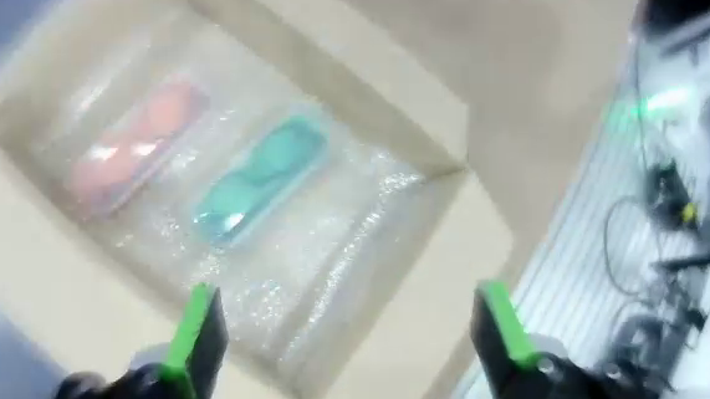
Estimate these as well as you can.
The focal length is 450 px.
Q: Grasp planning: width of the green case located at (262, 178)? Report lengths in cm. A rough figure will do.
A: 5 centimetres
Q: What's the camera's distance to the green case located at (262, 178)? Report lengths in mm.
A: 453 millimetres
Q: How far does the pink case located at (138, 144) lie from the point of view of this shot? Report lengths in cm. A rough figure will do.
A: 43 centimetres
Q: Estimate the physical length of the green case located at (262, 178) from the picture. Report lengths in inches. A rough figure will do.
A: 6 inches
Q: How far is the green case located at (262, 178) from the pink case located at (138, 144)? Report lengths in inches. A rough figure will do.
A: 5 inches
